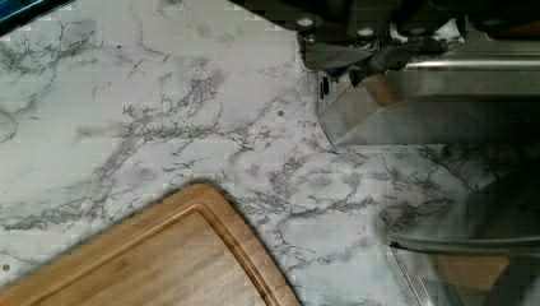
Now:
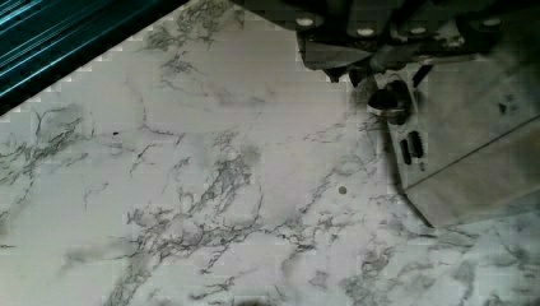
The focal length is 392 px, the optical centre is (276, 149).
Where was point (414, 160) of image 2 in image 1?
[324, 96]
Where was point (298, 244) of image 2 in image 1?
[242, 145]
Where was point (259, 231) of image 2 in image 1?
[216, 133]
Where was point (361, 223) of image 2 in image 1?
[288, 138]
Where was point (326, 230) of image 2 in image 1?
[264, 139]
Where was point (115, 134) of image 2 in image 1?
[118, 47]
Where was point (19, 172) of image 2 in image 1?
[46, 66]
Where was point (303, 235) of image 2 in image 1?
[247, 140]
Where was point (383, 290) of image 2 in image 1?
[295, 182]
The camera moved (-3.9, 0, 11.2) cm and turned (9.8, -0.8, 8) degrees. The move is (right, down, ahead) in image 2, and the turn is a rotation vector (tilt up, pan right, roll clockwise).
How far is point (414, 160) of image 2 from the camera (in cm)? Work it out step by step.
Same point in image 1: (324, 96)
Lens distortion: small
Corrected for the turn = (324, 96) rotated by (-9.8, 0.8, -8) degrees = (326, 157)
Shift in x = 326 - 414 = -88 px
Pixels from centre = 326 - 276 = 50 px
Depth = (focal length * move right - pixels from centre * move ahead) / shift = (392 * (-3.9) - 50 * 11.2) / (-88) = (-1528.8 - 560) / (-88) = -2088.8 / (-88) = 23.7 cm
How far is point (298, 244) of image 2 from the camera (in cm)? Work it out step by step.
Same point in image 1: (242, 145)
Lens distortion: small
Corrected for the turn = (242, 145) rotated by (-9.8, 0.8, -8) degrees = (252, 217)
Shift in x = 252 - 298 = -46 px
Pixels from centre = 252 - 276 = -24 px
Depth = (focal length * move right - pixels from centre * move ahead) / shift = (392 * (-3.9) - (-24) * 11.2) / (-46) = (-1528.8 - (-268.8)) / (-46) = -1260 / (-46) = 27.4 cm
